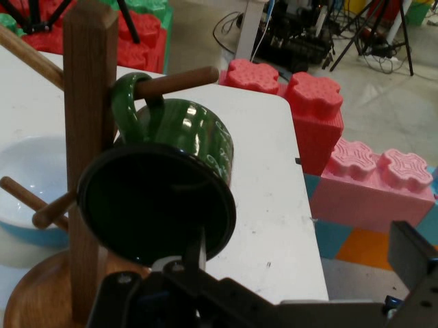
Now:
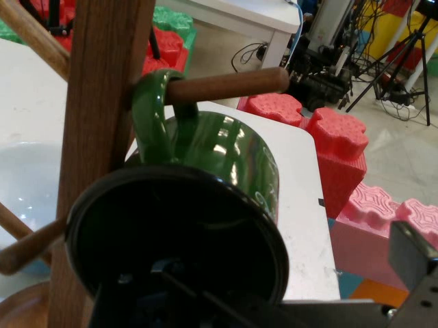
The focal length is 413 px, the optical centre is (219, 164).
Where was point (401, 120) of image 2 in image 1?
[384, 73]
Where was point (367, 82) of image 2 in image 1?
[349, 38]
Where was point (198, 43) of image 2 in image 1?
[178, 18]
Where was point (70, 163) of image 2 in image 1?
[72, 149]
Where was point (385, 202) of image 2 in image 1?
[366, 155]
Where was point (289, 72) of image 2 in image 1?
[270, 39]
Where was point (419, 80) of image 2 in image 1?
[399, 31]
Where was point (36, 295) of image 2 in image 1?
[57, 262]
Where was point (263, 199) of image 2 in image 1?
[213, 159]
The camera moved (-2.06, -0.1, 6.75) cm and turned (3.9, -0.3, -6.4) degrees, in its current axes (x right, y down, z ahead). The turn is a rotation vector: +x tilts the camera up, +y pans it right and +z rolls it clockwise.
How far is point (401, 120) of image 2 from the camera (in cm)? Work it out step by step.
Same point in image 1: (384, 73)
Lens distortion: small
With the camera's turn undone = (384, 73) rotated by (-3.9, 0.3, 6.4) degrees = (392, 121)
Shift in x = 392 - 401 = -9 px, too small to triangulate
Estimated depth ≈ 237.5 cm
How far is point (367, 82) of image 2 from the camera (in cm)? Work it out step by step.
Same point in image 1: (349, 38)
Lens distortion: small
With the camera's turn undone = (349, 38) rotated by (-3.9, 0.3, 6.4) degrees = (361, 83)
Shift in x = 361 - 367 = -6 px, too small to triangulate
Estimated depth ≈ 264.5 cm
